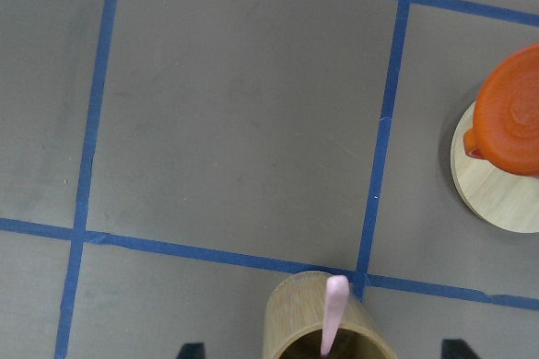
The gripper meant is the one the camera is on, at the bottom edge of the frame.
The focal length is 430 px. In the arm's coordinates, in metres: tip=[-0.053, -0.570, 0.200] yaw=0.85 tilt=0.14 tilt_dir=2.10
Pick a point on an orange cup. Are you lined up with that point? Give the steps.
Orange cup: at (525, 130)
Going straight down, the gripper lands at: (297, 281)
Gap right in the picture ≈ 0.106 m
Gap up in the picture ≈ 0.091 m
Picture right, in the arm's axes = (cos(yaw), sin(yaw)) = (cos(0.85), sin(0.85)) = (0.660, 0.751)
Picture up, in the arm's axes = (-sin(yaw), cos(yaw)) = (-0.751, 0.660)
Move = gap right × picture right + gap up × picture up = 0.106 × (0.660, 0.751) + 0.091 × (-0.751, 0.660) = (0.002, 0.140) m
Target = tip + move = (-0.053, -0.570) + (0.002, 0.140) = (-0.051, -0.430) m
Distance to move = √(0.002² + 0.140²) = 0.140 m
Lined up (within 0.02 m)? 0.140 ≥ 0.02, so no
